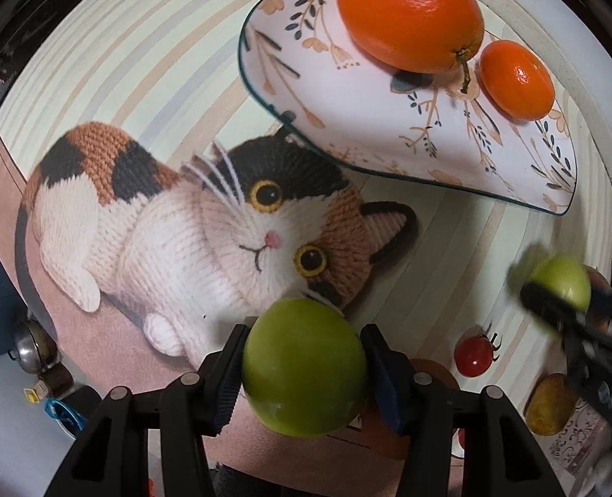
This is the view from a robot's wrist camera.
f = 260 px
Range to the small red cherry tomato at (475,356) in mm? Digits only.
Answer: 116
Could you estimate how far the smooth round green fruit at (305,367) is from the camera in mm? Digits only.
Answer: 77
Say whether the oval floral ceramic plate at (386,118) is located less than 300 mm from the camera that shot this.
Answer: yes
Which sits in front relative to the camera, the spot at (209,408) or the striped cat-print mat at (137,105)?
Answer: spot at (209,408)
